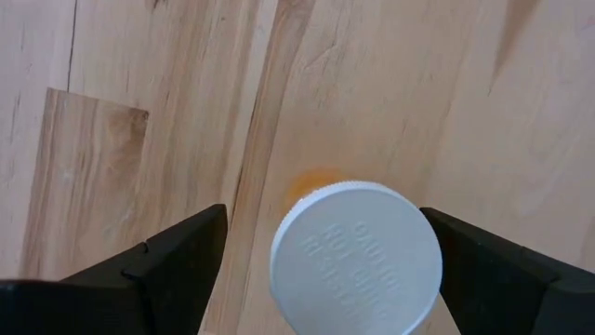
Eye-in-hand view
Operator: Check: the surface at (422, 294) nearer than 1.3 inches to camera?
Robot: No
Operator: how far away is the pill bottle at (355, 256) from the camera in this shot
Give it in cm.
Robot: 7.7 centimeters
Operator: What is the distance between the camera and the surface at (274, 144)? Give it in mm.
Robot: 136 millimeters
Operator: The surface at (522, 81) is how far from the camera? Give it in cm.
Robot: 14.0 centimeters
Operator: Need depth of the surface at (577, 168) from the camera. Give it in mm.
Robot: 147 millimeters
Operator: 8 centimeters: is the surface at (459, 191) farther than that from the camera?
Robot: Yes
